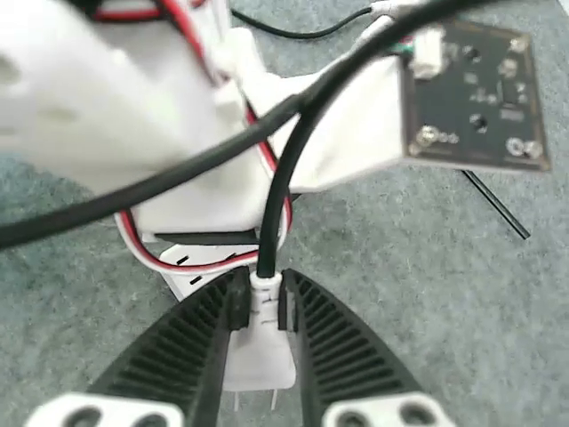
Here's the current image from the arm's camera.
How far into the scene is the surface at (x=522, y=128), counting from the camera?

9.0 centimetres

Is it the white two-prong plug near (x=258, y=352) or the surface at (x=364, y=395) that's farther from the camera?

The white two-prong plug near (x=258, y=352)

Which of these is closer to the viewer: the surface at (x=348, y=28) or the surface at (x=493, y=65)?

The surface at (x=493, y=65)

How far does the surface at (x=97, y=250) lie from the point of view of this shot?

21.9 centimetres

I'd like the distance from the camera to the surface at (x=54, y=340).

20.2 centimetres

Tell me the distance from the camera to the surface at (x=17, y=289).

20.3 centimetres

